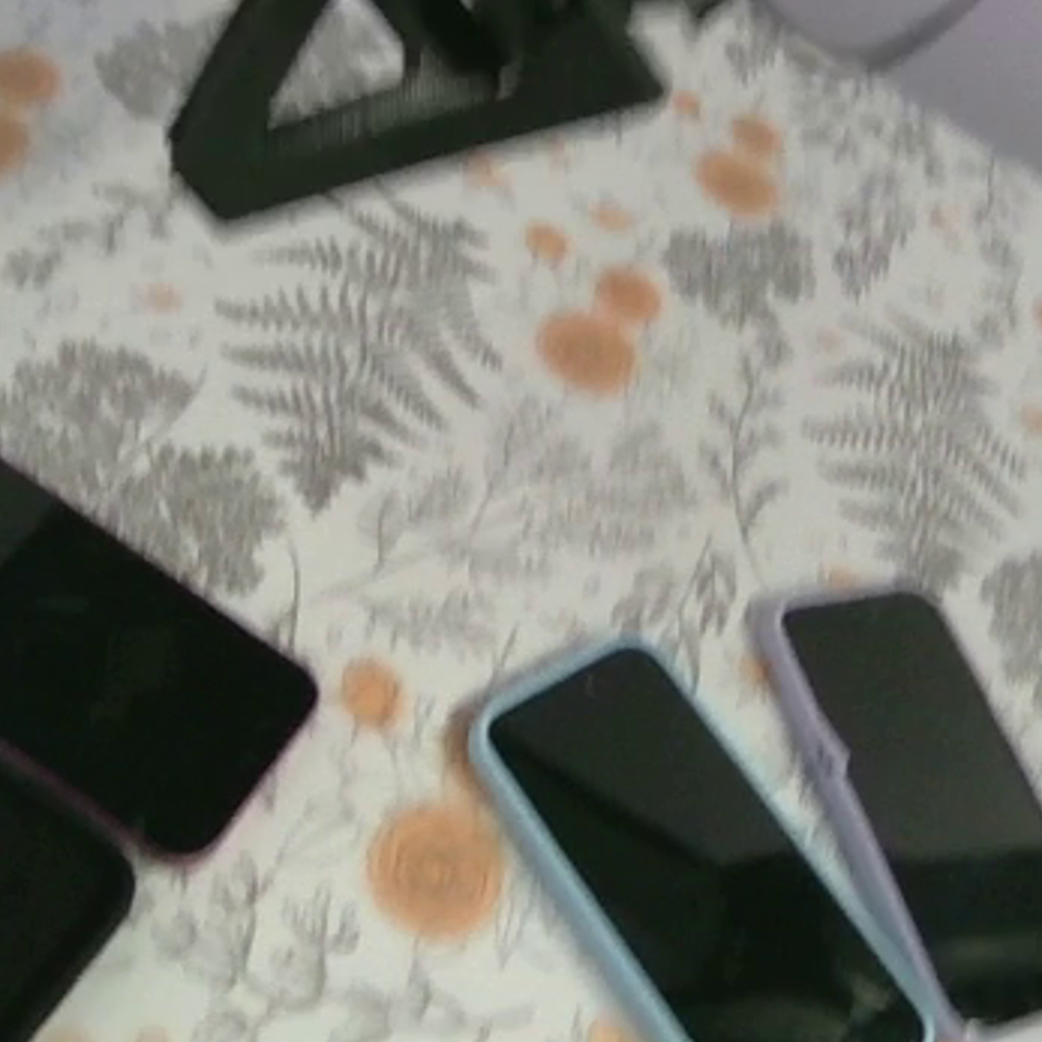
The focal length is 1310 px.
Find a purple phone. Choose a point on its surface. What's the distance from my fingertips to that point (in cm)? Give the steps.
Where the fingertips would meet: at (523, 941), depth ≈ 9.5 cm
Purple phone: at (947, 842), depth ≈ 41.1 cm
Forward = object depth − fingertip depth = 41.1 − 9.5 = 31.6 cm
Right of the fingertips ≈ 14.1 cm
Down from the fingertips ≈ 8.3 cm
Total distance = √(forward² + right² + down²) = √(31.6² + 14.1² + 8.3²) = 35.6 cm
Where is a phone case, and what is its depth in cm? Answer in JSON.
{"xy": [665, 1037], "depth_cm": 35.2}
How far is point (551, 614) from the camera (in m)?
0.43
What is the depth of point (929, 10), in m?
0.71
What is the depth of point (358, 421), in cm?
45.0
